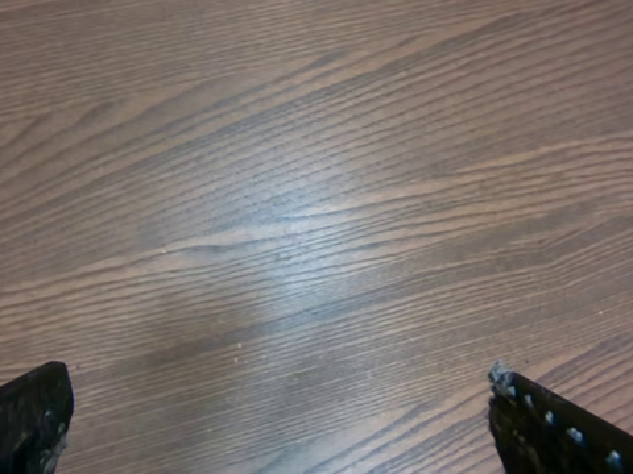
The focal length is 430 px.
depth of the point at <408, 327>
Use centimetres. 33cm, roughly.
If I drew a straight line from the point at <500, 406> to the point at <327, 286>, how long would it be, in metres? Roughly 0.23m.
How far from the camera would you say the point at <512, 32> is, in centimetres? Maybe 38cm.
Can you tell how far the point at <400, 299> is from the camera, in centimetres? It's roughly 33cm from the lens.
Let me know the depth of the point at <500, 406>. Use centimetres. Approximately 10cm.
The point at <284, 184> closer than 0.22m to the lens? No.
